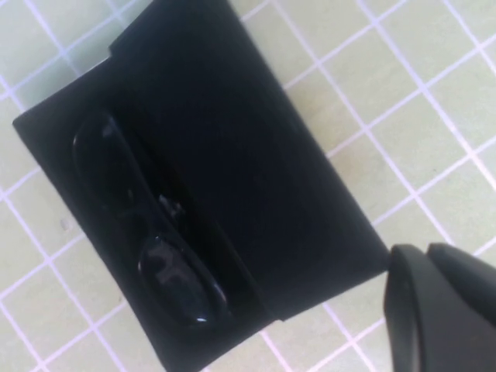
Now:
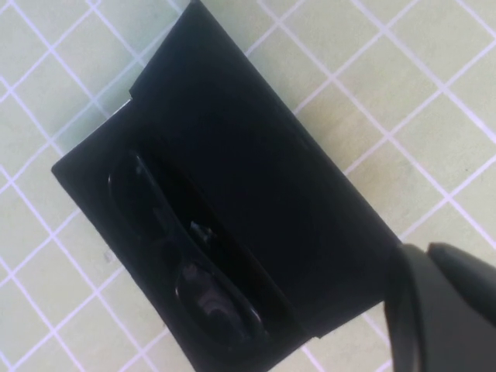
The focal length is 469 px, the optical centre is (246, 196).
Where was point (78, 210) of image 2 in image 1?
[36, 171]
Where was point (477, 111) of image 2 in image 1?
[451, 114]
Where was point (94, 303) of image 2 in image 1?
[44, 272]
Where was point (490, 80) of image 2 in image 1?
[467, 86]
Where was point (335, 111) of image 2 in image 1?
[317, 98]
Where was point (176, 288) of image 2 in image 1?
[139, 263]
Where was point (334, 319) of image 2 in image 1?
[301, 305]
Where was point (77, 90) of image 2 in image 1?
[44, 40]
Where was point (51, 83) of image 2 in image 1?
[16, 28]
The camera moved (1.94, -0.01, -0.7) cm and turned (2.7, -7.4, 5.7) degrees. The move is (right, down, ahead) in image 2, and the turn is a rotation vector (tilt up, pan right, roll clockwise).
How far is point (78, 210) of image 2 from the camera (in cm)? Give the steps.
Same point in image 1: (36, 171)
Lens distortion: small
Without the rotation = (36, 171) rotated by (-2.7, 7.4, -5.7) degrees = (105, 211)
Shift in x = 105 − 78 = 27 px
Pixels from centre = 105 − 246 = -141 px
Depth = (focal length × move right − pixels from centre × move ahead) / shift = (469 × 1.94 − (-141) × (-0.7)) / 27 = (909.86 − 98.7) / 27 = 811.16 / 27 = 30.0 cm
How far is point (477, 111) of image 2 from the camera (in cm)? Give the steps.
Same point in image 1: (451, 114)
Lens distortion: small
Without the rotation = (451, 114) rotated by (-2.7, 7.4, -5.7) degrees = (517, 108)
Shift in x = 517 − 477 = 40 px
Pixels from centre = 517 − 246 = 271 px
Depth = (focal length × move right − pixels from centre × move ahead) / shift = (469 × 1.94 − 271 × (-0.7)) / 40 = (909.86 − (-189.7)) / 40 = 1099.56 / 40 = 27.5 cm
